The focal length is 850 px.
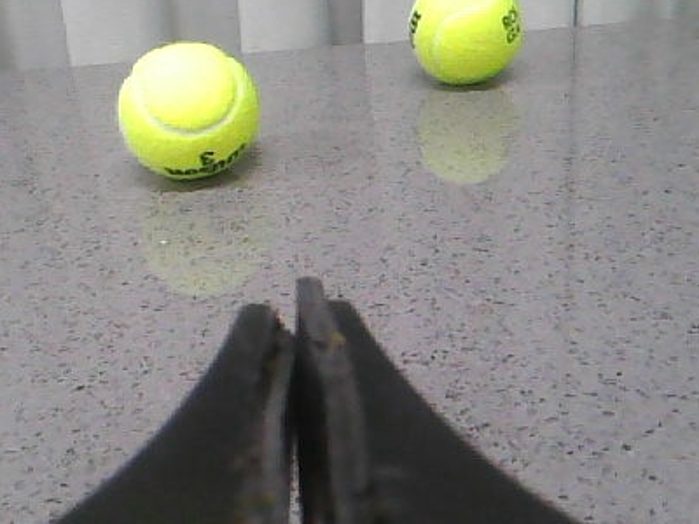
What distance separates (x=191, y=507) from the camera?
0.232 feet

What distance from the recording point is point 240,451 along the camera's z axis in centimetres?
8.1

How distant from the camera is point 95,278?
0.339 m

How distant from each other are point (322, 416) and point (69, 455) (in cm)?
17.2

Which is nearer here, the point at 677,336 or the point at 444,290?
the point at 677,336

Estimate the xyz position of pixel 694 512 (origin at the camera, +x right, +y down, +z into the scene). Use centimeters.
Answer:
(8.0, 5.8, 21.6)

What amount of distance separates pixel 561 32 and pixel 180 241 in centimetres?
39.0

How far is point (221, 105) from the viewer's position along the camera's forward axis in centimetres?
39.1

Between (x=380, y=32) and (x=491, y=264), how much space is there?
36.4 cm

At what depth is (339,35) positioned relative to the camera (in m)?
0.658

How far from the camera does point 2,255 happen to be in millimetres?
362

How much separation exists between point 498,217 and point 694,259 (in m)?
0.075

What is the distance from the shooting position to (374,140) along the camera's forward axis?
454 millimetres

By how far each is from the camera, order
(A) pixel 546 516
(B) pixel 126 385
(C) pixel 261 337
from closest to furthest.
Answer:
(A) pixel 546 516 → (C) pixel 261 337 → (B) pixel 126 385

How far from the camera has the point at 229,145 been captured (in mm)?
403

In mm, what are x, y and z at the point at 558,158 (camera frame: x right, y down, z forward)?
(99, -50, 414)

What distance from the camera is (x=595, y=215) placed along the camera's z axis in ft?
1.170

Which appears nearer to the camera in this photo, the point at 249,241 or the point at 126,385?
the point at 126,385

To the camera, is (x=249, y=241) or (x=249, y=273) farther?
(x=249, y=241)

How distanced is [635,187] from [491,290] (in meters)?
0.108

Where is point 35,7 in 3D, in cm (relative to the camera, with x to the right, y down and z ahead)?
(-24.2, -19.5, 63.3)

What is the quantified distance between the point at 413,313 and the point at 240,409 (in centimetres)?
21.3

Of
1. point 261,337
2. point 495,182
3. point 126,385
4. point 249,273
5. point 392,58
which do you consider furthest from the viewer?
point 392,58
